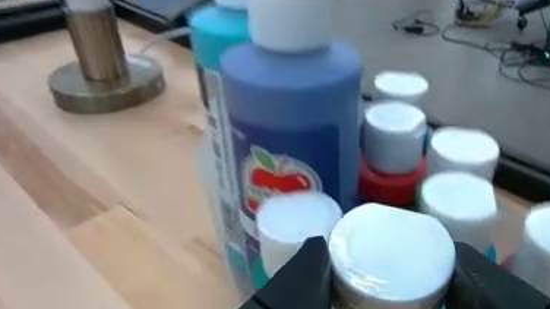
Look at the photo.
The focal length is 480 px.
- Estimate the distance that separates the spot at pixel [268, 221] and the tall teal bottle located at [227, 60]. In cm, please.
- 5.6 centimetres.
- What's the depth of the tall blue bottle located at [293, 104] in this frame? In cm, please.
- 15.5 centimetres.
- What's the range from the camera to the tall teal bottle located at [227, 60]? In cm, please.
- 16.5 centimetres.
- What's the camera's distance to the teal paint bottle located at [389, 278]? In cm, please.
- 8.9 centimetres.
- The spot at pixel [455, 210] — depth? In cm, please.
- 15.0 centimetres.
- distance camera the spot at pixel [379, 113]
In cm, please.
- 20.8 centimetres.
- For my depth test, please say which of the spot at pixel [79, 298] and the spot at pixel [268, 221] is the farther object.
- The spot at pixel [79, 298].
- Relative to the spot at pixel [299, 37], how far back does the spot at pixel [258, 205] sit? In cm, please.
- 3.0 centimetres.
